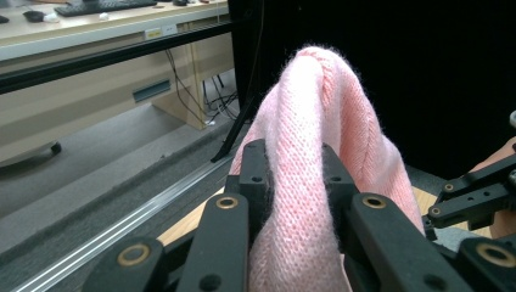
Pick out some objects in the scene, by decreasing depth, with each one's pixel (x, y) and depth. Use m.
black computer mouse: [32, 16], 1.033 m
beige desk: [31, 118], 1.006 m
beige desk: [425, 200], 0.498 m

